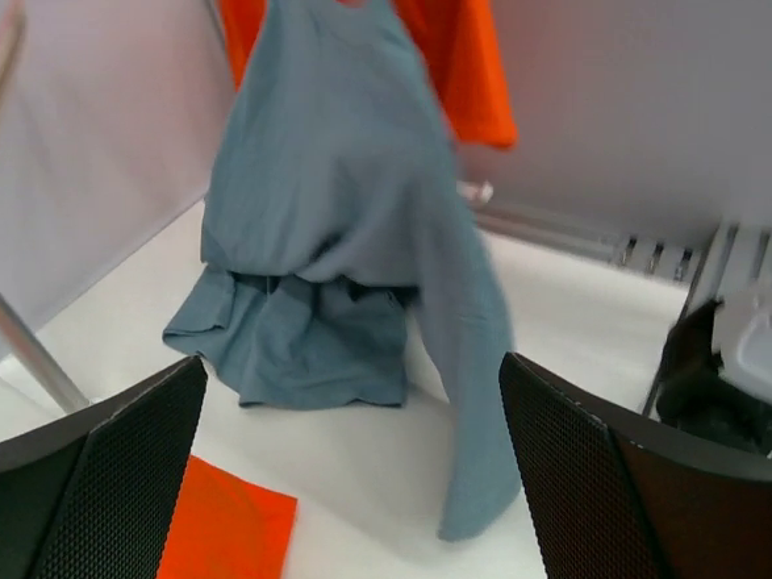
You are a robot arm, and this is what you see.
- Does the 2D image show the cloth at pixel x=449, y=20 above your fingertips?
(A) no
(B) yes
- B
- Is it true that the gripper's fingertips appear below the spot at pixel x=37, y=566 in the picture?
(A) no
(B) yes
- A
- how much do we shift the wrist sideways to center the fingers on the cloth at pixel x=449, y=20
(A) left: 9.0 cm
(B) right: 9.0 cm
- B
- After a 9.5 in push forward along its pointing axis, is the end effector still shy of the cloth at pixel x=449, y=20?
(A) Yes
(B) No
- A
